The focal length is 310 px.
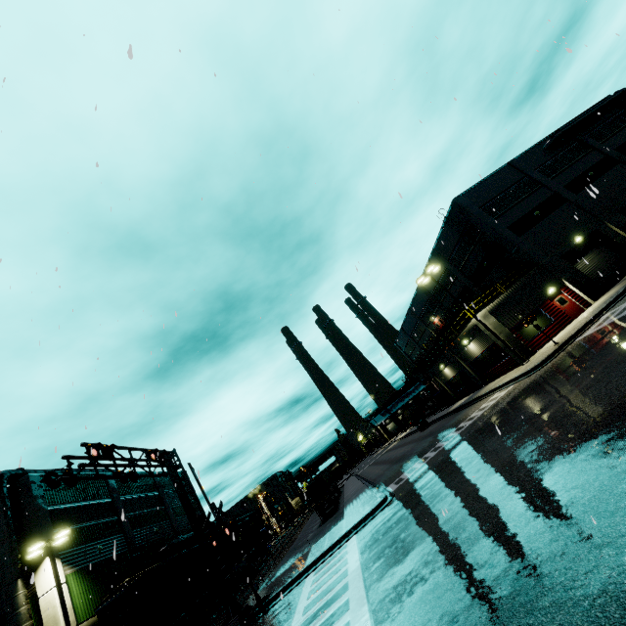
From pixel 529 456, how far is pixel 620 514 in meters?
4.37

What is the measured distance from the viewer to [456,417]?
27.6 meters

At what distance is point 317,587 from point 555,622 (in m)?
11.0

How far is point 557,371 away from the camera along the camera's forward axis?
48.2ft

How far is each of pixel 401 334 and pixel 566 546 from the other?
59.0m

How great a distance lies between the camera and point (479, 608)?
15.0ft

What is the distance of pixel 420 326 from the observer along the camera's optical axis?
175 ft

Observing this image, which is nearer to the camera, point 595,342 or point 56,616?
point 595,342

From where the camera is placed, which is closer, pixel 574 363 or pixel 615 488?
pixel 615 488

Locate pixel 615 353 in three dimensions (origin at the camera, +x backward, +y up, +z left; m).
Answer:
(-10.56, -1.37, -10.22)

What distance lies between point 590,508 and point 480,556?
6.97ft

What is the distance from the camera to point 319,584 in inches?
470

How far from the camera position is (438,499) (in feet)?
34.6

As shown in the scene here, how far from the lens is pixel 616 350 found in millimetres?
10773

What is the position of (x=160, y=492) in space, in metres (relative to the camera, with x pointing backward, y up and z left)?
(-35.47, -20.34, 17.24)

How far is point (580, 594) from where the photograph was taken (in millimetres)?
3592

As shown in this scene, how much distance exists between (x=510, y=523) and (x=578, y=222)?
33.3 m

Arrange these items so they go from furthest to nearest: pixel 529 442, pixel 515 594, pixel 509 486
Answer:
pixel 529 442
pixel 509 486
pixel 515 594

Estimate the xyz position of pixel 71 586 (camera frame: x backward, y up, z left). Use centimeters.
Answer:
(-2030, -1773, 1563)

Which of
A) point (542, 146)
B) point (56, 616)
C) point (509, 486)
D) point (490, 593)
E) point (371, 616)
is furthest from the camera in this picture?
point (542, 146)

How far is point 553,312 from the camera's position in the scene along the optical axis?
996 inches

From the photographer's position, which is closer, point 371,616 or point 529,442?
point 371,616

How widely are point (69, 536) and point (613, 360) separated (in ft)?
108
